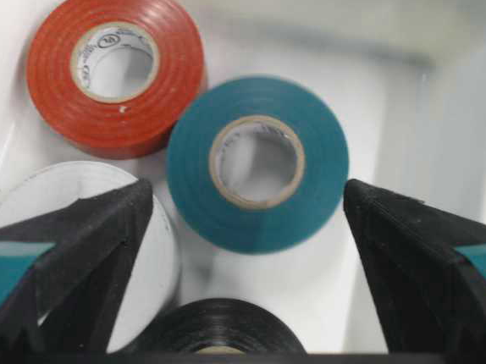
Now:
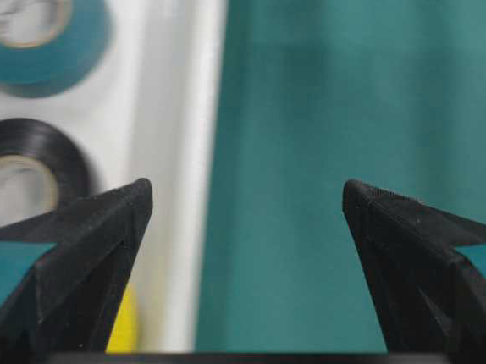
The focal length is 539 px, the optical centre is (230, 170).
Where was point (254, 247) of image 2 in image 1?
out of view
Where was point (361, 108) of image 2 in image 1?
out of view
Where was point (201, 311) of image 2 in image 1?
out of view
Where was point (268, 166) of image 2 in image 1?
out of view
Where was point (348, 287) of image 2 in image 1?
out of view
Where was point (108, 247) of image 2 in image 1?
on the gripper
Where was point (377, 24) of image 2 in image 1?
out of view
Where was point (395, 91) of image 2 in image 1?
out of view
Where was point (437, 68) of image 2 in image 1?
out of view
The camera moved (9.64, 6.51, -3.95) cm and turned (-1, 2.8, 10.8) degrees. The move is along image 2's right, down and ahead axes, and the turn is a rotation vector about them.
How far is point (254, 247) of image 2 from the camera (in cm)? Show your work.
Match in image 1: out of view, so can't triangulate
Estimated depth ≈ 24.3 cm
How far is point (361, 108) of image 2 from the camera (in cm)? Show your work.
Match in image 1: out of view, so can't triangulate
Estimated depth ≈ 25.6 cm
